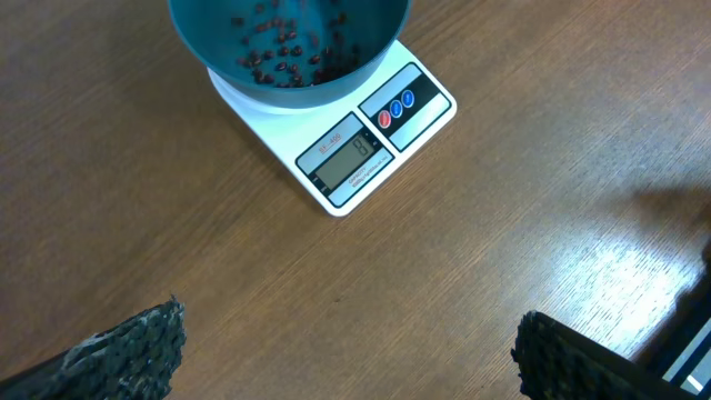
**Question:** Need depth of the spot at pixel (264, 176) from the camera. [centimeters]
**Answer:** 32.2 cm

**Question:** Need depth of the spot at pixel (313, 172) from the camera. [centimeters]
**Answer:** 30.4 cm

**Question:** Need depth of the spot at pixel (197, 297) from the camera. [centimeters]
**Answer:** 29.8 cm

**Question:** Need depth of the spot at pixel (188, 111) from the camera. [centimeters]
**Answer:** 33.4 cm

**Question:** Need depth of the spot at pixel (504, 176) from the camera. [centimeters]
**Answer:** 32.8 cm

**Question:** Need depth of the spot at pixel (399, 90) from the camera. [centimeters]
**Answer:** 32.1 cm

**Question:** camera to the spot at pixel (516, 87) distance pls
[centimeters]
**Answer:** 34.7 cm

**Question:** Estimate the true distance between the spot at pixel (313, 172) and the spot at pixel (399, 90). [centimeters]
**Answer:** 10.6 cm

